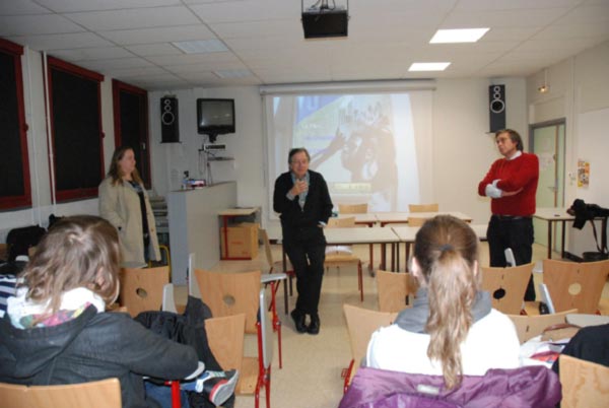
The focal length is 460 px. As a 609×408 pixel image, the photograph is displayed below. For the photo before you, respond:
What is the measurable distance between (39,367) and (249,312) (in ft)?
4.89

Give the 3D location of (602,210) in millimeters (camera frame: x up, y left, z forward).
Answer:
(-70, -3170, 4879)

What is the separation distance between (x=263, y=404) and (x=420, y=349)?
5.72 feet

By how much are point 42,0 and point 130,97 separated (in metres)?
3.74

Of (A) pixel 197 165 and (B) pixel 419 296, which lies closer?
(B) pixel 419 296

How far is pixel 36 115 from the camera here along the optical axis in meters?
4.81

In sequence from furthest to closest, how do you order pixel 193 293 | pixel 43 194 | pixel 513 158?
pixel 43 194 > pixel 513 158 > pixel 193 293

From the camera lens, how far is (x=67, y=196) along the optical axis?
5.43 metres

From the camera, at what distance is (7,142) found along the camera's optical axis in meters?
4.43

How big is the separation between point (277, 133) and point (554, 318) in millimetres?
6303

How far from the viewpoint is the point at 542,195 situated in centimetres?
709

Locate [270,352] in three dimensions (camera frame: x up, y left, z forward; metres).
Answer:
(-0.80, 0.18, 2.46)

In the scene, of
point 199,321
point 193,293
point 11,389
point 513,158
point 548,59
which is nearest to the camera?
point 11,389

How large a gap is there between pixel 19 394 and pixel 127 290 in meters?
1.63

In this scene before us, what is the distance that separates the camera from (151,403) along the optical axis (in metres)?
1.50

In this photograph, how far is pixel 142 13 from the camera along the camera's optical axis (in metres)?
3.82

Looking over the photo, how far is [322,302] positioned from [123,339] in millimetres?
3390

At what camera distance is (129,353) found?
1.31 m

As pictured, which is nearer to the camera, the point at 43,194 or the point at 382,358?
the point at 382,358

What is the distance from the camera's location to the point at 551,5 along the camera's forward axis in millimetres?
3887

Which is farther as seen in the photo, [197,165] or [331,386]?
[197,165]

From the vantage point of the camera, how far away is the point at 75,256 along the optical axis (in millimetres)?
1355

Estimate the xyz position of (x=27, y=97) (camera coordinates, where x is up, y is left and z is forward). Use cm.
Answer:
(109, 283, 469)
